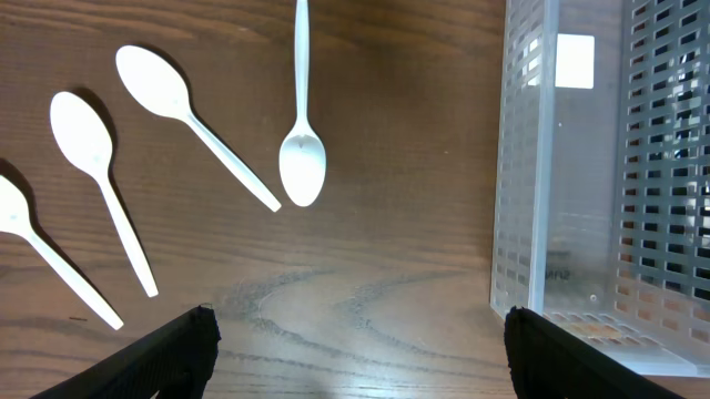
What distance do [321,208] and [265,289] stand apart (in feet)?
0.26

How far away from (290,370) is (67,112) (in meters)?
0.27

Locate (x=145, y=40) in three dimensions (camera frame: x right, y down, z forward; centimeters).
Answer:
(-17.0, -12.9, 28.6)

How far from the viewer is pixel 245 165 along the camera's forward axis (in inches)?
11.47

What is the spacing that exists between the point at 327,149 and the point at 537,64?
163mm

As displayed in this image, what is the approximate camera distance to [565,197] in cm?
30.5

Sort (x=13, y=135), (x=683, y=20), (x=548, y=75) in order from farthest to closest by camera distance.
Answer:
(x=13, y=135), (x=683, y=20), (x=548, y=75)

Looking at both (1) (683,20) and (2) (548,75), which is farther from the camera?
(1) (683,20)

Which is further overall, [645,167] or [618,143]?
[618,143]

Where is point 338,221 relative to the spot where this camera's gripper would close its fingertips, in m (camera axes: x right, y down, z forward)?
(-0.014, -0.017, 0.201)

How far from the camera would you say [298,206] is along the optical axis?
11.59 inches

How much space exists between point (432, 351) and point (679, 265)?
0.19 meters

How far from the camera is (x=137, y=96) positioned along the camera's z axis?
282 millimetres

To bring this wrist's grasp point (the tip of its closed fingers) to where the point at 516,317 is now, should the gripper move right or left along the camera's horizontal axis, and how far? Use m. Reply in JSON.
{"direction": "right", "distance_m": 0.041}

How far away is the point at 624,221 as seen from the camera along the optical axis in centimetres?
29.6

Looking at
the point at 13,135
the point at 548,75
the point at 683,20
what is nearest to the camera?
the point at 548,75

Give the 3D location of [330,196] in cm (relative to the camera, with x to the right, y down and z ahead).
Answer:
(-2.3, -0.3, 29.6)

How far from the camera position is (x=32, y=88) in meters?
0.28

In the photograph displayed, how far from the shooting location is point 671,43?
0.862 ft

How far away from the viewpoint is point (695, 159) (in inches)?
9.41

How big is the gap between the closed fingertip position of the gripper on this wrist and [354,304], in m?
0.21

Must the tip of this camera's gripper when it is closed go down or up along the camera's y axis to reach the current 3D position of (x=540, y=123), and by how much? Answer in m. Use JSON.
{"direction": "up", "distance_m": 0.080}

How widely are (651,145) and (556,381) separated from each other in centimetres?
28.2

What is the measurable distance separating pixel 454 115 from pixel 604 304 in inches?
8.18

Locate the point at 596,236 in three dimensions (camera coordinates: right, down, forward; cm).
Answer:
(20.5, 3.1, 30.7)

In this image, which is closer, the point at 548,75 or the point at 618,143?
the point at 548,75

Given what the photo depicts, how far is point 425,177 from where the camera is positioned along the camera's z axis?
300mm
